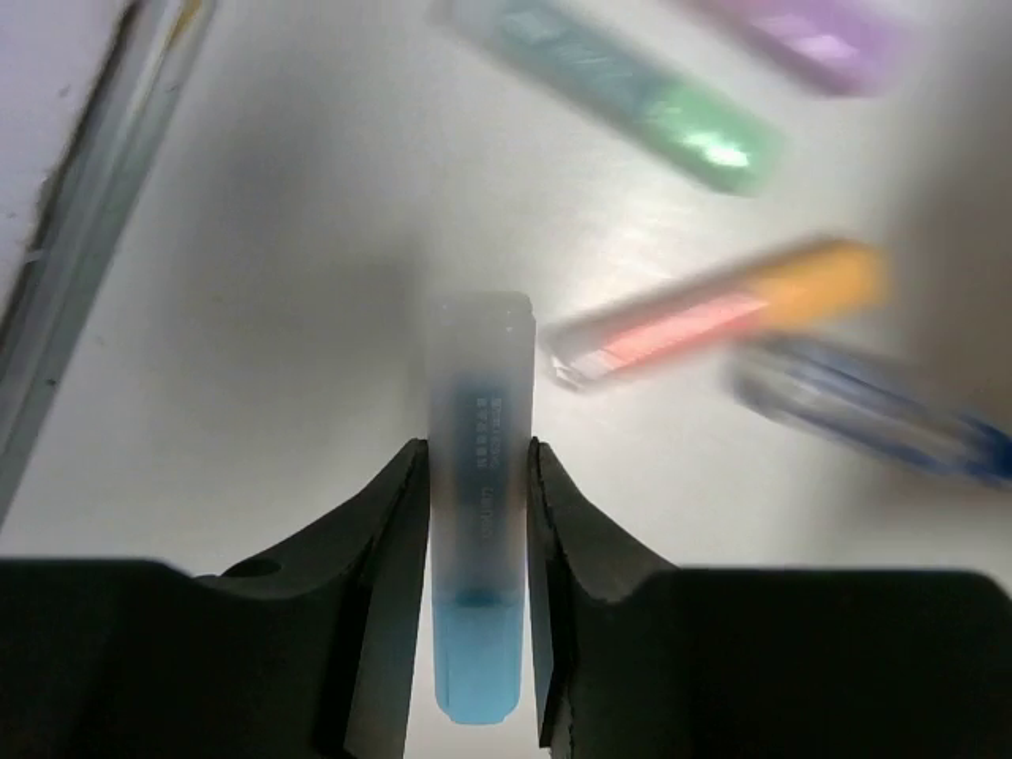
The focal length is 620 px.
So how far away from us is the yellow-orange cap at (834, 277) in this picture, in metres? 0.222 m.
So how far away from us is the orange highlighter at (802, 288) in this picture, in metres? 0.222 m.
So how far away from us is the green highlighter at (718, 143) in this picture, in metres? 0.207 m.
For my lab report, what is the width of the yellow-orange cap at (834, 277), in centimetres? 2.6 cm.
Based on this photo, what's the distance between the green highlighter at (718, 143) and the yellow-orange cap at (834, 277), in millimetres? 65 mm.
